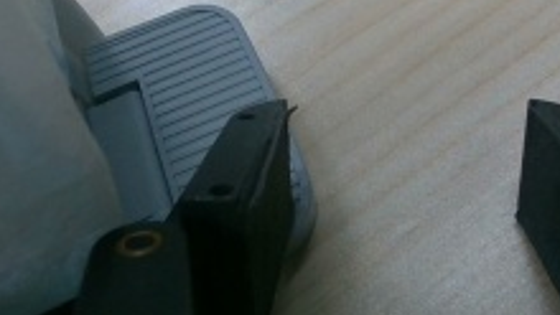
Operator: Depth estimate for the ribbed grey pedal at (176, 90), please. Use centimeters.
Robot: ~14.1cm.
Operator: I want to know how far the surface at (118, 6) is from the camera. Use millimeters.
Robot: ~185mm.
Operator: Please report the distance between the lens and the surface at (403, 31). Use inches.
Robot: ~5.6in.
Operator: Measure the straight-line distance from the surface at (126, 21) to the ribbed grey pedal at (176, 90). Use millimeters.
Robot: ~53mm.
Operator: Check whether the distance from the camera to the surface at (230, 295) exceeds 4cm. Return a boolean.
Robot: True
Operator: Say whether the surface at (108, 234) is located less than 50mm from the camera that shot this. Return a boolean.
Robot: False
